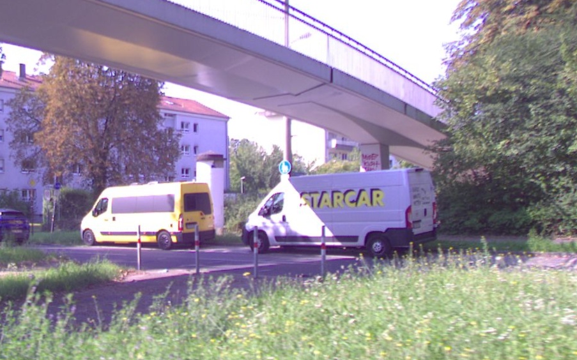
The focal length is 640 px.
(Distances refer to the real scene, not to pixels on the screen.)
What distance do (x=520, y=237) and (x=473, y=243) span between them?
5.38 ft

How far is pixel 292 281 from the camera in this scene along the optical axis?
43.9 ft

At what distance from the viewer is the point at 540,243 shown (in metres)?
20.0

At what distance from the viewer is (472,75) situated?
25136 millimetres

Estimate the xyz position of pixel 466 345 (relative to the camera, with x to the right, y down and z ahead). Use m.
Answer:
(1.21, 1.13, 4.78)

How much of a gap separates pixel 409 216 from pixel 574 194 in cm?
810

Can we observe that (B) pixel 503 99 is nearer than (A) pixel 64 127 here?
Yes

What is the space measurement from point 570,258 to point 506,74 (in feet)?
26.2

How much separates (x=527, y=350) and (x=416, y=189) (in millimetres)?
13908

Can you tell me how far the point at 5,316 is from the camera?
8867 millimetres

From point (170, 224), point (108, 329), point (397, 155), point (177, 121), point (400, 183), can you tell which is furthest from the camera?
point (177, 121)

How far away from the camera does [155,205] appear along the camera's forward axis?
23568 millimetres

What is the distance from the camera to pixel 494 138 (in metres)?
25.3

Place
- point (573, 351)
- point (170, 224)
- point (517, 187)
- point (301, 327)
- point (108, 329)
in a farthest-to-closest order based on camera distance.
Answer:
point (517, 187) → point (170, 224) → point (108, 329) → point (301, 327) → point (573, 351)

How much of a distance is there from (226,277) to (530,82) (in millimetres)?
15360

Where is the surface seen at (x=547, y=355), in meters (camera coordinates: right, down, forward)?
(1.81, 1.24, 5.00)

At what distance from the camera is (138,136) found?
37.6 meters

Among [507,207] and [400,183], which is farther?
[507,207]

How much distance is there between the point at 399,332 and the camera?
212 inches

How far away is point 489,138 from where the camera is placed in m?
25.5

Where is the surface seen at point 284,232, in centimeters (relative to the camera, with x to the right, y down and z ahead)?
(-19, 163, 2049)

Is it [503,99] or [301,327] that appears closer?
[301,327]

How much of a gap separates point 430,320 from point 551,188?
19.5 meters
